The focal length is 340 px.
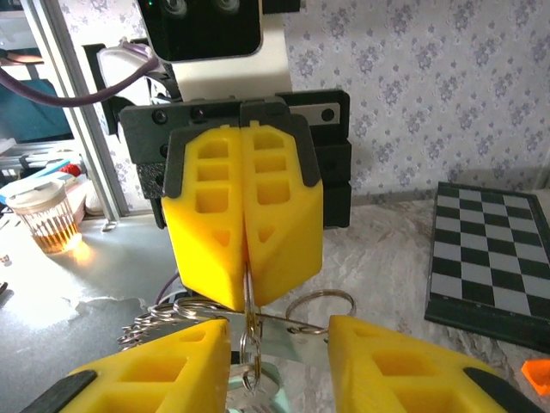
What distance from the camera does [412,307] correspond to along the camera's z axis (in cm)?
49.7

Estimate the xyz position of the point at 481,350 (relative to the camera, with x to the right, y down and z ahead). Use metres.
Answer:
(0.267, 0.187, 0.432)

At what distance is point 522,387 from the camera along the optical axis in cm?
39.0

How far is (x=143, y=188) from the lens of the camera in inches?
6.14

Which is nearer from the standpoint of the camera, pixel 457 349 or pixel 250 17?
pixel 250 17

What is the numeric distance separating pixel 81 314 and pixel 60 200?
22.4 centimetres

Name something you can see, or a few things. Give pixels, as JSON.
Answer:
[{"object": "keyring", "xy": [247, 340]}, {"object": "silvery chain", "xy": [183, 311]}]

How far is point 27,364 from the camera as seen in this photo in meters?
0.45

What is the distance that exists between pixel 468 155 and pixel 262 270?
81.7 centimetres

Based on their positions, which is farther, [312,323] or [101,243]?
[101,243]

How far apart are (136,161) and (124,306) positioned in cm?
45.8

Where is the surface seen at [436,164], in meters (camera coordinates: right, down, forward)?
(0.368, -0.097, 0.768)

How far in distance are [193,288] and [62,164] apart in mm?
1006

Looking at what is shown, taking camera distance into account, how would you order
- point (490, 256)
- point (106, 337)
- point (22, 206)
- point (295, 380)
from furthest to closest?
point (22, 206) > point (490, 256) > point (106, 337) > point (295, 380)

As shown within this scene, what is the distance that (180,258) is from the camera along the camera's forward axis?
104 millimetres

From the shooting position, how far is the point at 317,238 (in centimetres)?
10.7

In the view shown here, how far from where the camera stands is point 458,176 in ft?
2.59

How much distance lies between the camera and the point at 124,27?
0.58 metres
